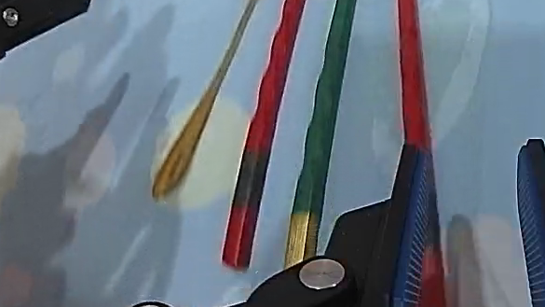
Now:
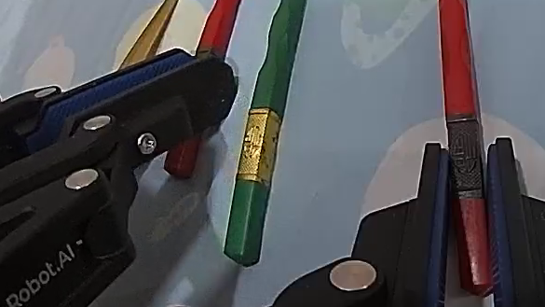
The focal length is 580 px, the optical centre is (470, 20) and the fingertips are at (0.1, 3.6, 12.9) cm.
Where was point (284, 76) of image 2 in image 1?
[320, 183]
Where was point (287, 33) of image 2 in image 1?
[321, 141]
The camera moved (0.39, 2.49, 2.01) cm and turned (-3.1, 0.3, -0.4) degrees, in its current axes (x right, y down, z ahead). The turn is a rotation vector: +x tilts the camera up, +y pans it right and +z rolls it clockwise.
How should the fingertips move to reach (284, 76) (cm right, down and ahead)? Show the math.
Same point in image 1: (320, 183)
Lens distortion: too large to triangulate
Depth by eye ~ 15.1 cm
Right of the camera ~ -5.0 cm
Down from the camera ~ 1.5 cm
Offset = (right, down, depth) - fingertips = (-5.0, 1.5, 15.1) - (0.1, 3.6, 12.9) = (-5.1, -2.1, 2.2) cm
Between the fingers? no
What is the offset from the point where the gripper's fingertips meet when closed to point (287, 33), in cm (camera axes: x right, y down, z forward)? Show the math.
Same point in image 1: (321, 141)
Lens distortion: small
Without the rotation = (321, 141) rotated by (3.1, -0.3, 0.4) degrees = (318, 108)
Shift in y = 108 - 33 = 75 px
Pixels from centre = 108 - 20 = 88 px
Depth = (focal length * move down - pixels from centre * move ahead) / shift = (580 * 2.49 - 88 * 2.01) / 75 = (1444.2 - 176.88) / 75 = 1267.32 / 75 = 16.9 cm
Right of the camera ~ -5.5 cm
Down from the camera ~ 0.4 cm
Offset = (right, down, depth) - fingertips = (-5.5, 0.4, 16.9) - (0.1, 3.6, 12.9) = (-5.6, -3.2, 4.0) cm
Between the fingers? no
